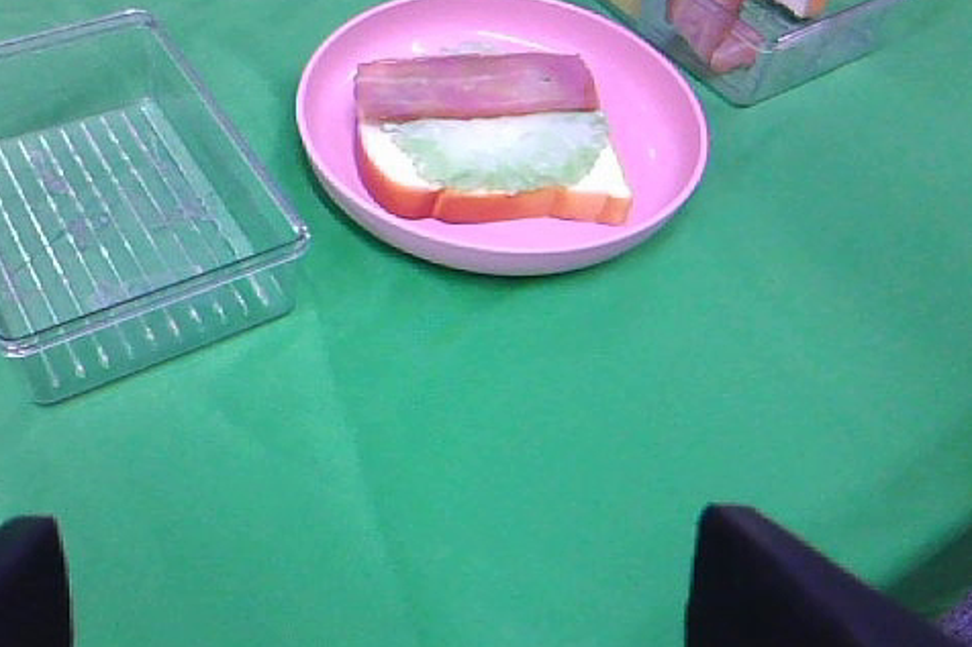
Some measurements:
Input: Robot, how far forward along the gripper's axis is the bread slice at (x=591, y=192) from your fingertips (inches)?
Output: around 15.0 inches
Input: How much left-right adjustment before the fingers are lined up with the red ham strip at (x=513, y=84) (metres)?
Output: right 0.079 metres
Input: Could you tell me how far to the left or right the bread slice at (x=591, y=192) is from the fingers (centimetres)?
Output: right 11.1 centimetres
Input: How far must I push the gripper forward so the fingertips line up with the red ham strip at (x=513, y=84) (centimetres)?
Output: around 43.8 centimetres
